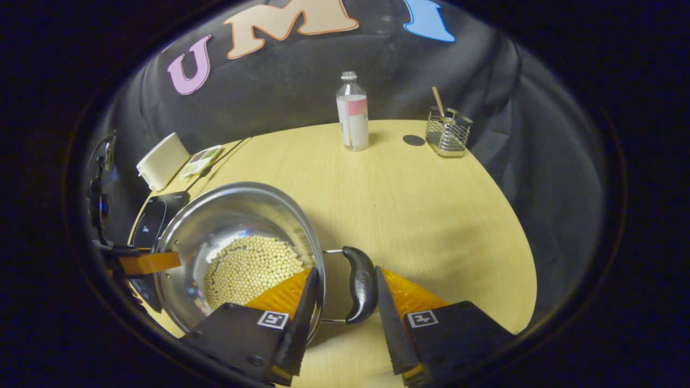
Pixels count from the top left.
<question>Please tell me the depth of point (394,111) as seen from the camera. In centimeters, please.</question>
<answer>44.3 centimeters, roughly.</answer>
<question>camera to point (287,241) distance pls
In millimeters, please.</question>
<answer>I'd estimate 214 millimeters.</answer>
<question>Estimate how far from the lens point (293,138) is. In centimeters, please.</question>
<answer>The depth is 44.8 centimeters.</answer>
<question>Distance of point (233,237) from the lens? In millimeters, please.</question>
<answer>Approximately 221 millimeters.</answer>
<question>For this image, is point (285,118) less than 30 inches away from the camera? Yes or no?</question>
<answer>Yes.</answer>
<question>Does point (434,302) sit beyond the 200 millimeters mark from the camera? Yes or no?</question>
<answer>No.</answer>
